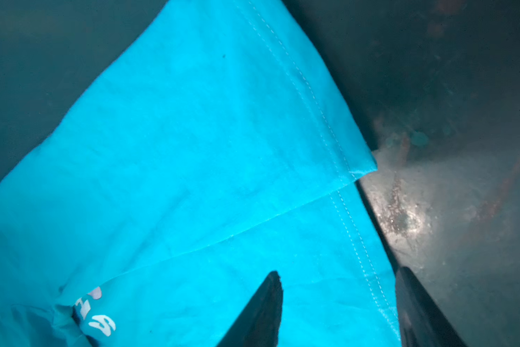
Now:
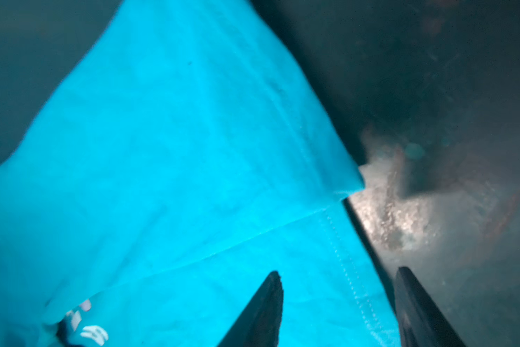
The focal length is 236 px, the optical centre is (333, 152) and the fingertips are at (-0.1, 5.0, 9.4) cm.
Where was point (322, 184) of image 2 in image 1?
[339, 165]
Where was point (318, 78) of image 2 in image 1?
[337, 73]
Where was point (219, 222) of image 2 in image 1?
[239, 205]
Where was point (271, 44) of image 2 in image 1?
[300, 40]
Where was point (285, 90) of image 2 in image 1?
[309, 81]
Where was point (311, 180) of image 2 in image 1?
[329, 162]
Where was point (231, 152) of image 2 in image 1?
[256, 138]
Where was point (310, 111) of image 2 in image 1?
[331, 100]
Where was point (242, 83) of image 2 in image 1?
[270, 76]
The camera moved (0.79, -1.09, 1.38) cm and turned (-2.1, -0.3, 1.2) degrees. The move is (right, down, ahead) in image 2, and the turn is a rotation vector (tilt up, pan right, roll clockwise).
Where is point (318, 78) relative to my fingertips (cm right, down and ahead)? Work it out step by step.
Same point in image 1: (337, 73)
Lens distortion: small
With the camera's turn undone = (337, 73) rotated by (2.1, 0.3, -1.2) degrees = (337, 63)
Shift in x = 337 − 318 = 19 px
Pixels from centre = 337 − 333 = 4 px
Depth = (focal length × move right − pixels from centre × move ahead) / shift = (236 × 0.79 − 4 × 1.38) / 19 = (186.44 − 5.52) / 19 = 180.92 / 19 = 9.5 cm
Right of the camera ≈ -0.6 cm
Down from the camera ≈ -2.8 cm
Offset = (right, down, depth) − fingertips = (-0.6, -2.8, 9.5) − (-0.1, 5.0, 9.4) = (-0.5, -7.8, 0.1) cm
Between the fingers? no
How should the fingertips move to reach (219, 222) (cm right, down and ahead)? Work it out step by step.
Same point in image 1: (239, 205)
Lens distortion: small
With the camera's turn undone = (239, 205) rotated by (2.1, 0.3, -1.2) degrees = (242, 198)
Shift in y = 198 − 222 = -24 px
Pixels from centre = 198 − 152 = 46 px
Depth = (focal length × move down − pixels from centre × move ahead) / shift = (236 × (-1.09) − 46 × 1.38) / (-24) = (-257.24 − 63.48) / (-24) = -320.72 / (-24) = 13.4 cm
Right of the camera ≈ -6.4 cm
Down from the camera ≈ 3.7 cm
Offset = (right, down, depth) − fingertips = (-6.4, 3.7, 13.4) − (-0.1, 5.0, 9.4) = (-6.3, -1.3, 4.0) cm
Between the fingers? no
